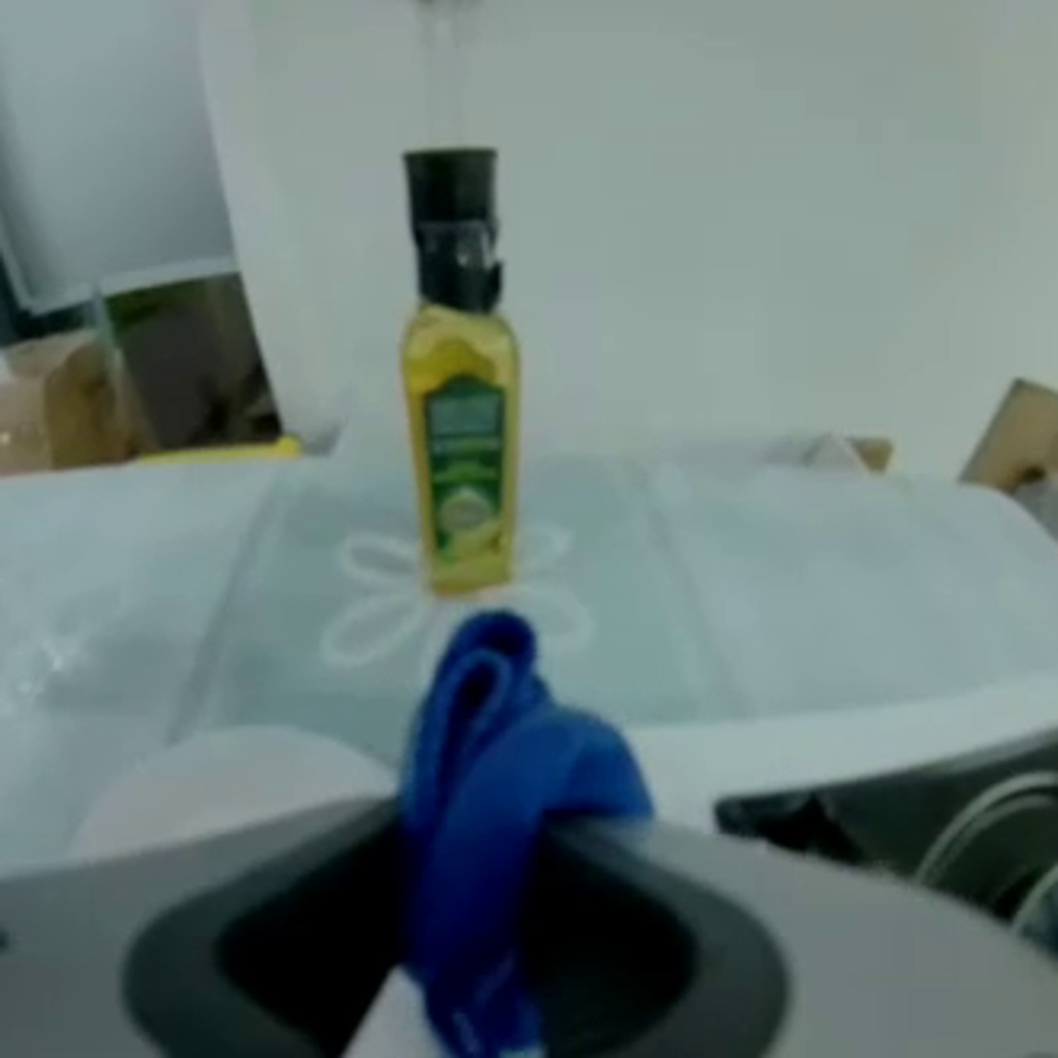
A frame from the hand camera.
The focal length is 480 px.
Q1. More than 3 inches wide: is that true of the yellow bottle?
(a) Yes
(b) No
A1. (b) No

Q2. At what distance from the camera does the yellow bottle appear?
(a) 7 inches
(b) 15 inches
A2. (a) 7 inches

